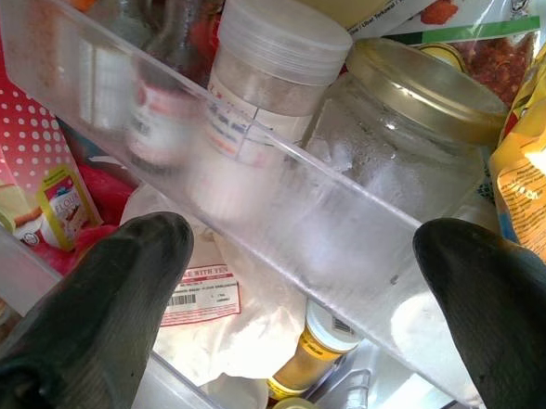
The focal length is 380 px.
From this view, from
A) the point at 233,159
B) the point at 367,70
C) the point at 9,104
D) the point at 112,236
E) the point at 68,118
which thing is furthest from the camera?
the point at 9,104

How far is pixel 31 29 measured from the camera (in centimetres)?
17.3

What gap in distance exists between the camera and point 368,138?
0.426 feet

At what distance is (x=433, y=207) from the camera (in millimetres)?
130

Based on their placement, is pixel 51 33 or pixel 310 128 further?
pixel 51 33

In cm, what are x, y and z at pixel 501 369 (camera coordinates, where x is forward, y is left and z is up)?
(6.9, -4.2, -3.0)

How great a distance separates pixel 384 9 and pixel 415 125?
87mm

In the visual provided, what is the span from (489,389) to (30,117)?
34.0 centimetres

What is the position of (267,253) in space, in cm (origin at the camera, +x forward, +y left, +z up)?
(16.6, 0.2, -2.2)

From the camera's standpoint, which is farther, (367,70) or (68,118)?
(68,118)

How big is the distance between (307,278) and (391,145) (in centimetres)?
6.7

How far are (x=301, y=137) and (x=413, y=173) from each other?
4.3 cm

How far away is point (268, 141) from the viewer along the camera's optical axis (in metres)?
0.137

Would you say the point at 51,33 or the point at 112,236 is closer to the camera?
the point at 112,236

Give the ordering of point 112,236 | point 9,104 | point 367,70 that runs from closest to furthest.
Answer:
point 112,236 < point 367,70 < point 9,104

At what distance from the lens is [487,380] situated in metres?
0.074

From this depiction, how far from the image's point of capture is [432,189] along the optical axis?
0.424 feet

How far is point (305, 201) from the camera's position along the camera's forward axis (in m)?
0.145

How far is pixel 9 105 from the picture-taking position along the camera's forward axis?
27.9 centimetres

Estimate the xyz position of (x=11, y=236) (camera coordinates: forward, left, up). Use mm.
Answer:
(291, 203, -25)

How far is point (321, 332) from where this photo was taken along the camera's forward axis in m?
0.245

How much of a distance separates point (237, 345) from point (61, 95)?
184 mm
